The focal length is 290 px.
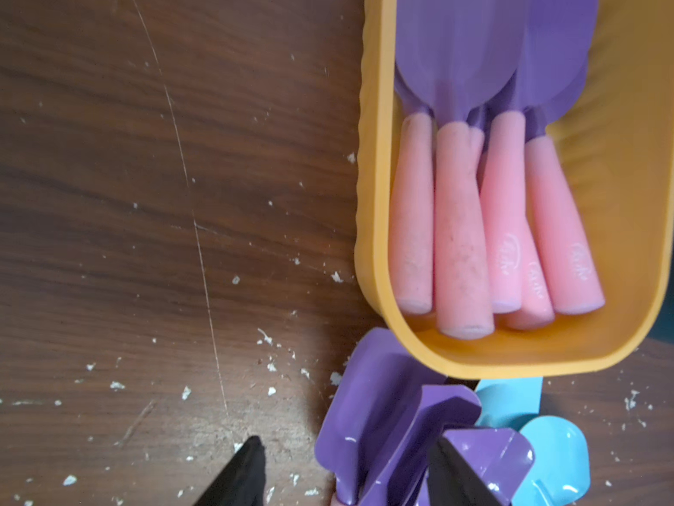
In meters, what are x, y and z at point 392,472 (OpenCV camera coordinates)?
(0.033, 0.120, 0.162)

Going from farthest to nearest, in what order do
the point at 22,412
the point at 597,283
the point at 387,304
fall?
1. the point at 597,283
2. the point at 22,412
3. the point at 387,304

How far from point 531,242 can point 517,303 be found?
3.9 centimetres

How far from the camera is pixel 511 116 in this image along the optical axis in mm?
167

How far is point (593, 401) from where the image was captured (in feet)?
0.751

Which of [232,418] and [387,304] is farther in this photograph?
[232,418]

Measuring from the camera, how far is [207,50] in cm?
15.9

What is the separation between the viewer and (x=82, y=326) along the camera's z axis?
0.473 feet

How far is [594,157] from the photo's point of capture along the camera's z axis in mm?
181

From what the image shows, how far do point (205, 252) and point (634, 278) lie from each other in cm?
23.4

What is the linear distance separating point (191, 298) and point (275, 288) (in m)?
0.044

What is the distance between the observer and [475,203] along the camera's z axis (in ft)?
0.479

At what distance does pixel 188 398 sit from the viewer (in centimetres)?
15.5

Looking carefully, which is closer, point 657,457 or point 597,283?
point 597,283

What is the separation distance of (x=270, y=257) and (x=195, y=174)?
0.184 feet

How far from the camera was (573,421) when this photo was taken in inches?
8.80

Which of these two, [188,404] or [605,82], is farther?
[605,82]

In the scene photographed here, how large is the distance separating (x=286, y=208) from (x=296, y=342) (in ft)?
0.241

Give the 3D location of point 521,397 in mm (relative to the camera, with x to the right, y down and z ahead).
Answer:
(133, 97, 201)

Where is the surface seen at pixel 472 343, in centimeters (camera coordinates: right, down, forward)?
(6.8, 4.3, 14.2)

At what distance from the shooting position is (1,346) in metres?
0.136

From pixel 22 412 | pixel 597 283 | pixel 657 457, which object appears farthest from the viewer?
pixel 657 457

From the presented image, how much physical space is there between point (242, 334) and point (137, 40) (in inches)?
5.86
